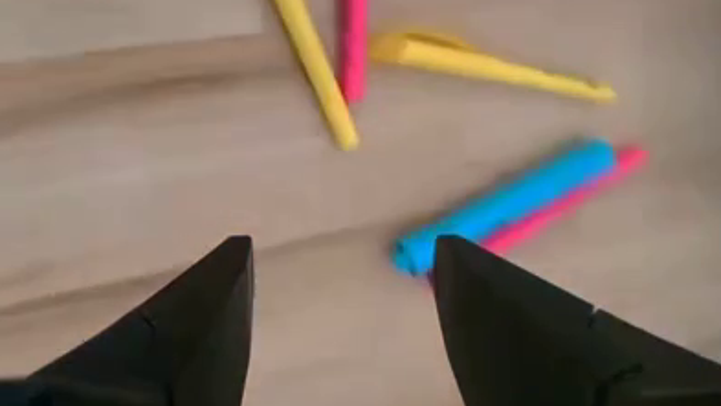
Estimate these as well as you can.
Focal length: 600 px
Input: Would a sideways shift to the camera's right take the gripper toward or away from the blue marker at <586, 164>?
A) toward B) away from
Output: A
Input: Left or right: which direction should I push the blue marker at <586, 164> to widen its gap from the photo's centre line?
A) right B) left
Output: A
